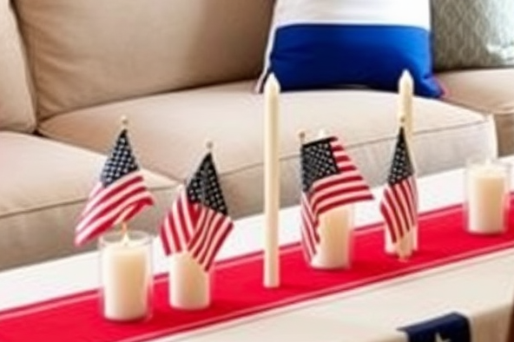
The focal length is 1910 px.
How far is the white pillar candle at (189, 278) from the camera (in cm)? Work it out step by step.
Opposite edges: (188, 252), (188, 311)
True size ≈ 8.1 cm
Size in pixels = 311 - 252 = 59 px
Depth = focal length × true size / size in pixels = 1910 × 8.1 / 59 = 262.2 cm
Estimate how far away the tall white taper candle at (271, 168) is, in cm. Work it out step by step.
Opposite edges: (271, 75), (271, 288)
True size ≈ 30.6 cm
Size in pixels = 288 - 75 = 213 px
Depth = focal length × true size / size in pixels = 1910 × 30.6 / 213 = 274.4 cm
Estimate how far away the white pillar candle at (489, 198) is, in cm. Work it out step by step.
Opposite edges: (487, 160), (487, 235)
True size ≈ 11.6 cm
Size in pixels = 235 - 160 = 75 px
Depth = focal length × true size / size in pixels = 1910 × 11.6 / 75 = 295.4 cm
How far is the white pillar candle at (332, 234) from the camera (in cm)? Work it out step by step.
Opposite edges: (337, 208), (331, 270)
True size ≈ 9.2 cm
Size in pixels = √((337 - 331)² + (270 - 208)²) = 62 px
Depth = focal length × true size / size in pixels = 1910 × 9.2 / 62 = 283.4 cm
